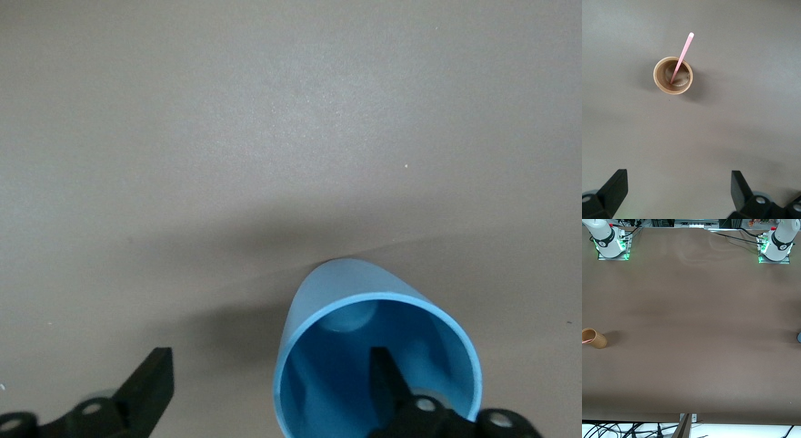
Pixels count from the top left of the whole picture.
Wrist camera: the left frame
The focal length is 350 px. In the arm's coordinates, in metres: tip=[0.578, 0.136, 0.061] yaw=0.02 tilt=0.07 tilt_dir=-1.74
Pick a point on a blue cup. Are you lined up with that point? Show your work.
Blue cup: pixel (341, 374)
Spot straight below the gripper: (271, 356)
Offset right in the image ≈ 0.036 m
Offset up in the image ≈ -0.031 m
Image right, in the arm's axes = (cos(yaw), sin(yaw)) = (cos(0.02), sin(0.02)) = (1.000, 0.020)
Image up, in the arm's axes = (-sin(yaw), cos(yaw)) = (-0.020, 1.000)
Move = offset right · image right + offset up · image up = 0.036 · (1.000, 0.020) + (-0.031) · (-0.020, 1.000) = (0.037, -0.030) m
New position = tip + move = (0.578, 0.136) + (0.037, -0.030) = (0.615, 0.106) m
Length of the move = √(0.037² + (-0.030)²) = 0.048 m
Lined up (within 0.02 m)? 0.048 ≥ 0.02, so no
